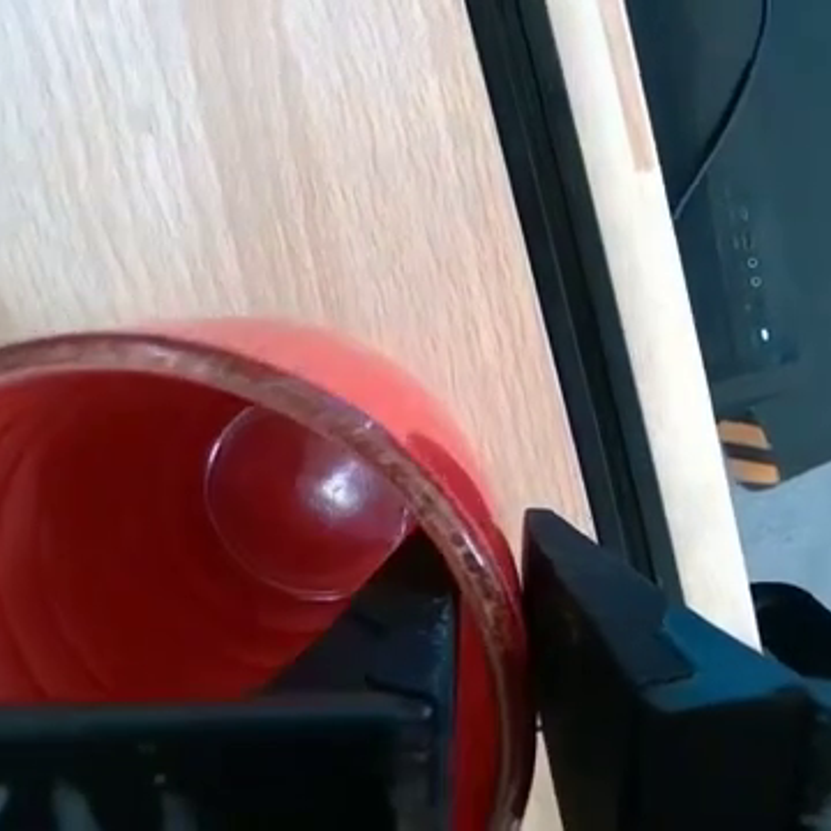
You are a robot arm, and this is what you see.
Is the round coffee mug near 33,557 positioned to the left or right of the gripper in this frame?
left
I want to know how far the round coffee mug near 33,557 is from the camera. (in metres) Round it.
0.12
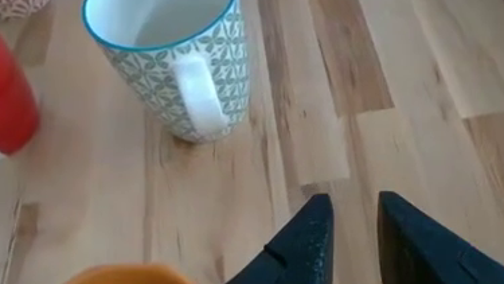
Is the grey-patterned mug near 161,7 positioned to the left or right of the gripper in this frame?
left
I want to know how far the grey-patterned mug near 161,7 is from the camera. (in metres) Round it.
0.28
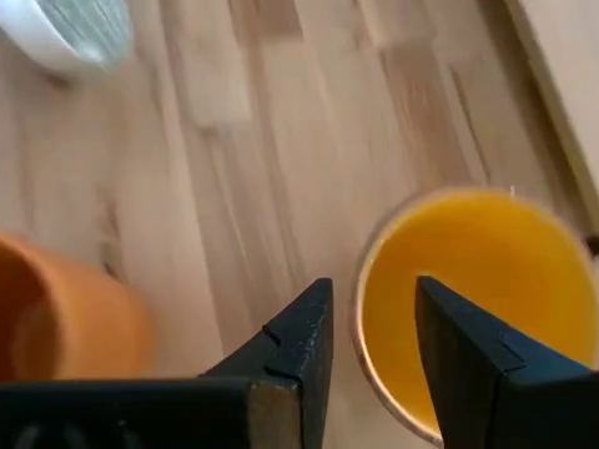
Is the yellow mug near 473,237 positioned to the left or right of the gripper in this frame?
right
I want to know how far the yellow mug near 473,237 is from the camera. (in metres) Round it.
0.15
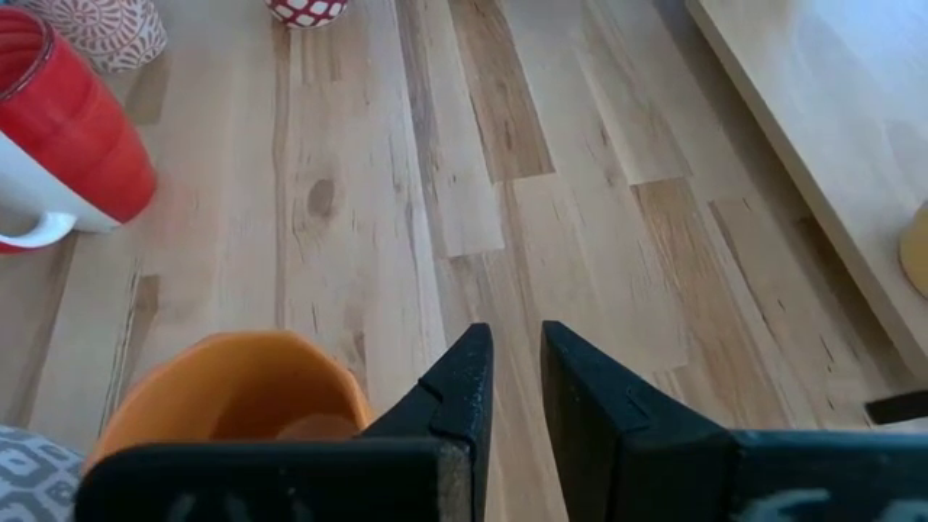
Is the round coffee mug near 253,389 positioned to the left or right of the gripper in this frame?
left
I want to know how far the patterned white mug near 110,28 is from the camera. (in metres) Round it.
0.33
